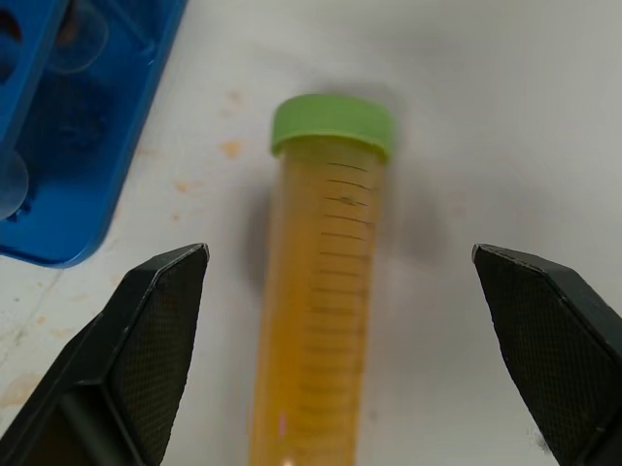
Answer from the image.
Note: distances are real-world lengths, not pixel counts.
Work out how far the spot at (376, 165) is from the spot at (99, 143).

It's about 0.097 m.

How far away does the spot at (99, 143) sit from the point where this was shot?

The depth is 0.135 m.

Roughly how much farther back than the spot at (341, 203) is the spot at (244, 165)?

About 0.027 m.

Judging from the image, how far is the spot at (236, 228) from the spot at (100, 120)?

Around 0.063 m.

From the camera, how far is the spot at (376, 165)?

The spot at (376, 165) sits about 0.113 m away.

